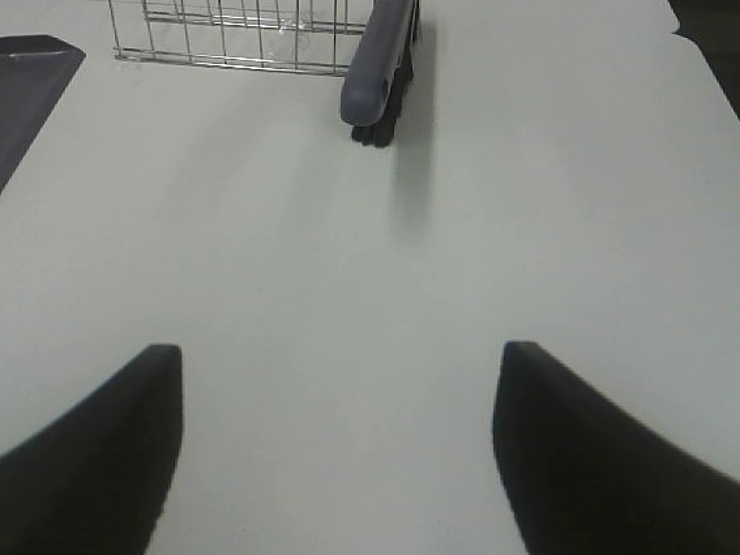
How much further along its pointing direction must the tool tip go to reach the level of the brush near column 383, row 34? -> Around 403mm.
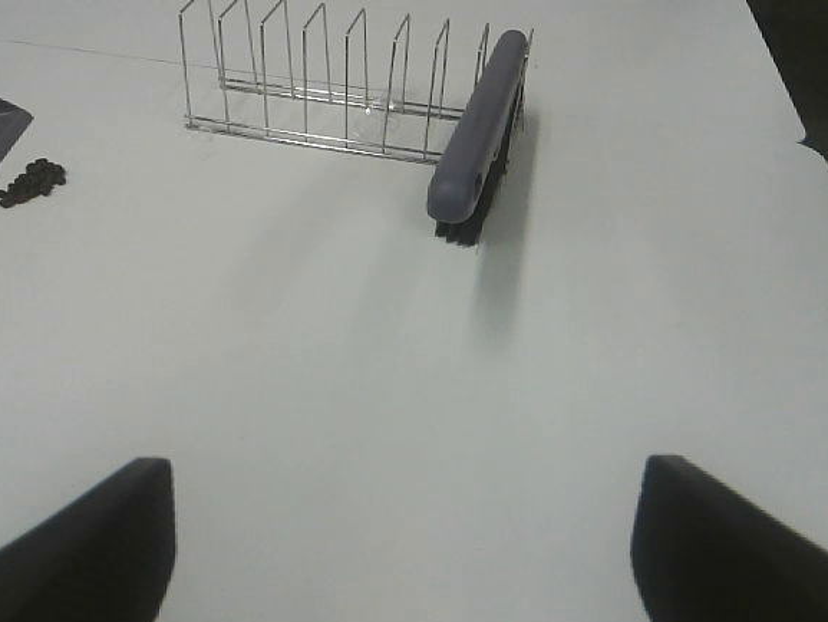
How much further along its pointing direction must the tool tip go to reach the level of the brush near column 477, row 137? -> Around 373mm.
